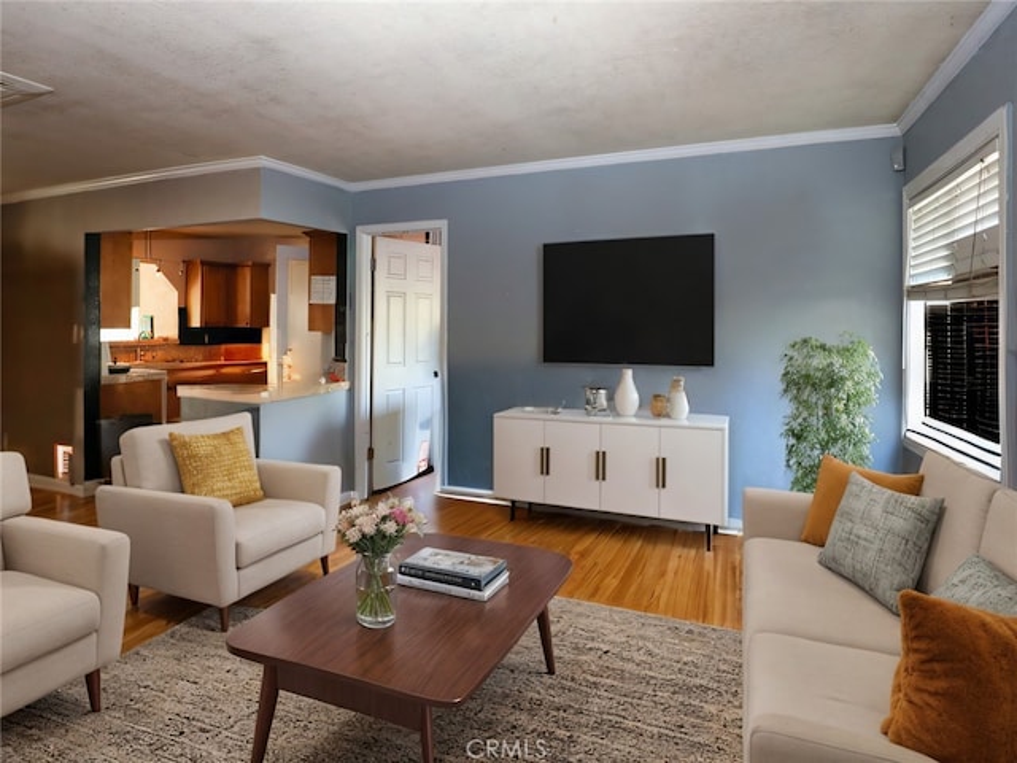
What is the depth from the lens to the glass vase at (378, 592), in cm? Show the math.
Edges: (375, 557), (375, 629)
Physical span across the line of sight ≈ 22.2 cm
Apparent span = 629 - 557 = 72 px
Focal length ≈ 630 px
Depth = focal length · physical span / apparent span = 630 · 22.2 / 72 = 194.2 cm
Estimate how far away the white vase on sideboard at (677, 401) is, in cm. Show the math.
Edges: (678, 376), (678, 421)
Physical span across the line of sight ≈ 29.2 cm
Apparent span = 421 - 376 = 45 px
Depth = focal length · physical span / apparent span = 630 · 29.2 / 45 = 408.8 cm
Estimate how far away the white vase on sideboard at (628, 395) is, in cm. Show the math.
Edges: (627, 367), (627, 418)
Physical span across the line of sight ≈ 33.9 cm
Apparent span = 418 - 367 = 51 px
Depth = focal length · physical span / apparent span = 630 · 33.9 / 51 = 418.8 cm
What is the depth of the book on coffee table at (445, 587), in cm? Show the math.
Edges: (396, 583), (508, 581)
Physical span across the line of sight ≈ 38.4 cm
Apparent span = √((508 - 396)² + (583 - 581)²) = 112 px
Depth = focal length · physical span / apparent span = 630 · 38.4 / 112 = 216.0 cm
